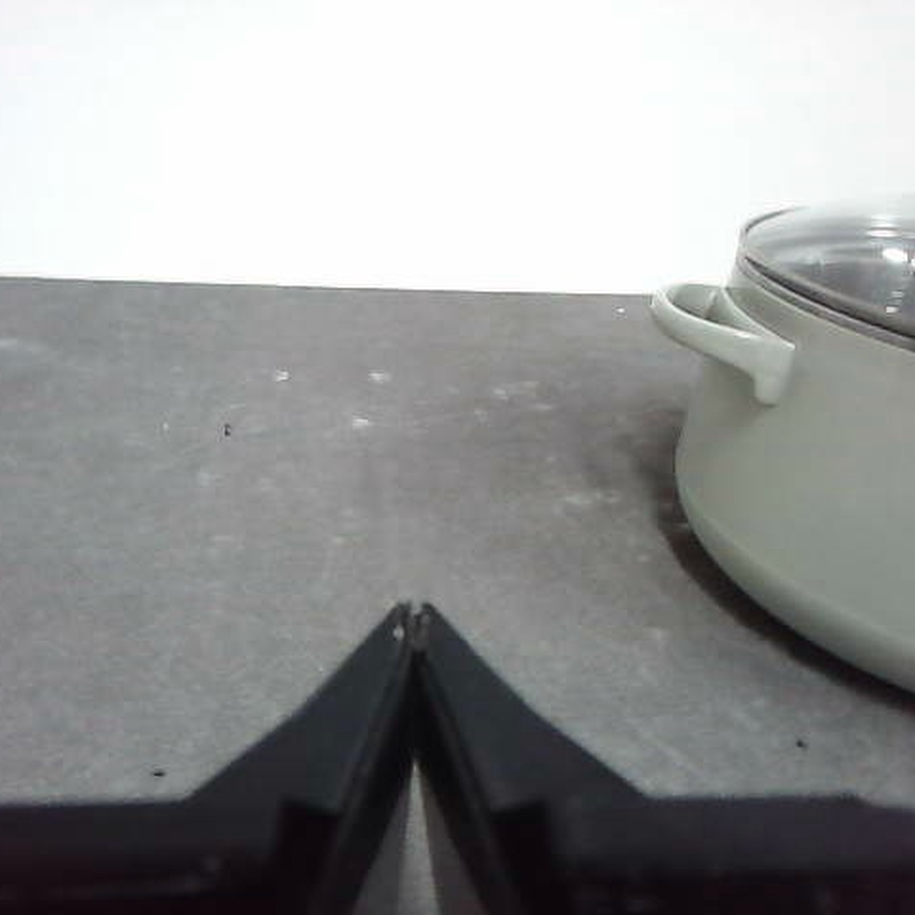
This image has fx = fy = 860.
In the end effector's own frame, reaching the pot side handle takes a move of 10.4 cm to the right, 0.5 cm up and 22.0 cm forward.
